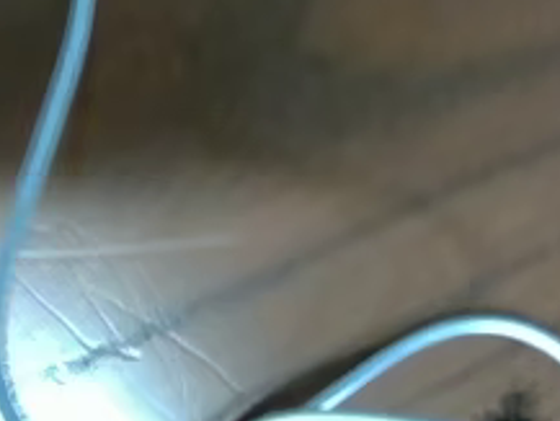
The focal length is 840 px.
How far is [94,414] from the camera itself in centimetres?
15.2

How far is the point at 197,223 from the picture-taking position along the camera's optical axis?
5.92 inches

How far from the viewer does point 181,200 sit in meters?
0.149

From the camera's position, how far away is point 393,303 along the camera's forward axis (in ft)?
0.540

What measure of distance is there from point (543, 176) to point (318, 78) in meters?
0.047

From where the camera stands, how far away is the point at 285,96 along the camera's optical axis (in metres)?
0.151

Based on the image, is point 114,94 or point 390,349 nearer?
point 114,94

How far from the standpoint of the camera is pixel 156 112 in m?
0.144

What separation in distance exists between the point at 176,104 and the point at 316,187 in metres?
0.030

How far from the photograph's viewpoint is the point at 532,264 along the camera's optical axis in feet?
0.562

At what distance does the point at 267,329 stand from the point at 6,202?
0.175 ft

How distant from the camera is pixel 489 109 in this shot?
16.2 cm

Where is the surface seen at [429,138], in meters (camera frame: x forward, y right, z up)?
(0.160, 0.026, 0.013)

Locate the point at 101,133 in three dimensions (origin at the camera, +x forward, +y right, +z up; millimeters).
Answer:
(142, -31, 13)

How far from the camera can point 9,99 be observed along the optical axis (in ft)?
0.447

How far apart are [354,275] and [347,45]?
0.042 metres

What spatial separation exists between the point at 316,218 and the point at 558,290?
51mm

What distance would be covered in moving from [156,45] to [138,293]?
0.044 m

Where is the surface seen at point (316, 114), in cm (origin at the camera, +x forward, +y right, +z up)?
(15.3, 0.6, 1.7)
